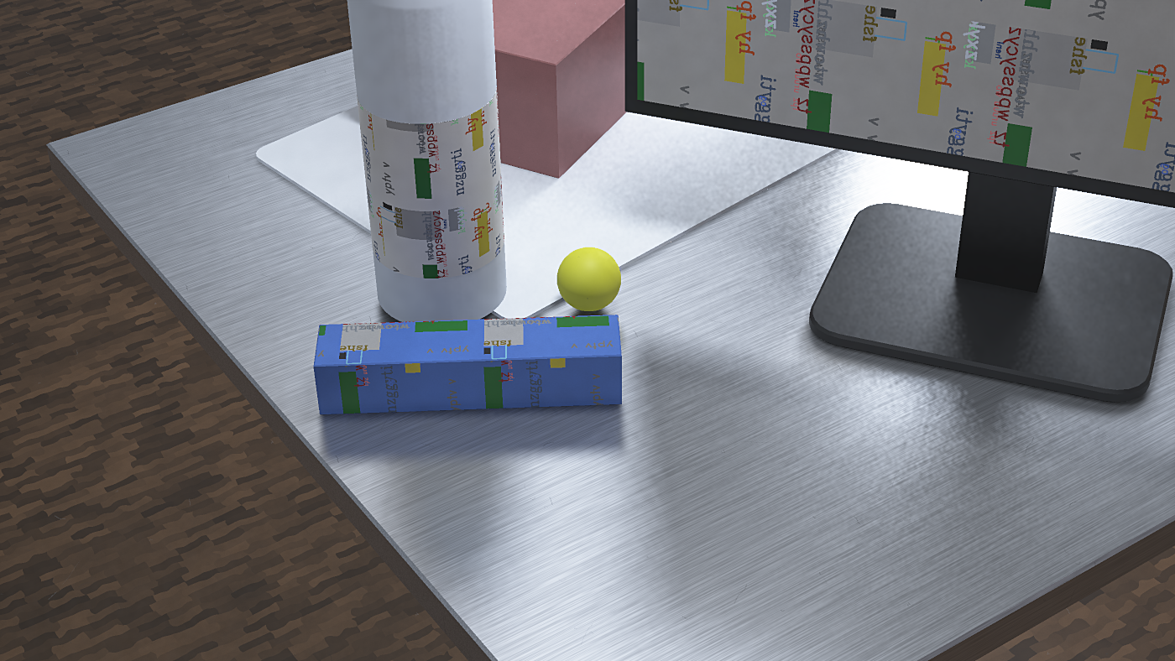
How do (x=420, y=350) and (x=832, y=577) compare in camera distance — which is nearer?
(x=832, y=577)

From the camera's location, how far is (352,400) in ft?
3.707

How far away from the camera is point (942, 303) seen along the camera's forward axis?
120.5 cm

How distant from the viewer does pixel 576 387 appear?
44.49 inches

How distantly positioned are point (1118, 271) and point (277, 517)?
4.024ft

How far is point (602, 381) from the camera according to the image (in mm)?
1128

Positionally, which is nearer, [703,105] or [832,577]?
[832,577]

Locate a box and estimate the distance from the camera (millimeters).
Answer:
[468, 364], 1116 millimeters

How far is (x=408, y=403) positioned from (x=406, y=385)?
0.048 ft

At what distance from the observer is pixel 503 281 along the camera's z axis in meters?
1.221

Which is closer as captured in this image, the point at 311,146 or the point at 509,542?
the point at 509,542

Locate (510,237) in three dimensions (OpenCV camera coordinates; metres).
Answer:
(-0.054, -0.066, 1.289)

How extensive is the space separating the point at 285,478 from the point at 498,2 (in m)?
1.011

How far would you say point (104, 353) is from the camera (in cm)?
244.9

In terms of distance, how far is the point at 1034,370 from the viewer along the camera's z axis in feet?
3.759

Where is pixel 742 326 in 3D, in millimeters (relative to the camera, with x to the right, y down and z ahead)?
(102, -2, 1204)

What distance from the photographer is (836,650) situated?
970 mm

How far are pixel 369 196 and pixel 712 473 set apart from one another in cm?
28.8

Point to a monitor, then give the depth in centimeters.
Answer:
[976,115], 114.3 centimeters
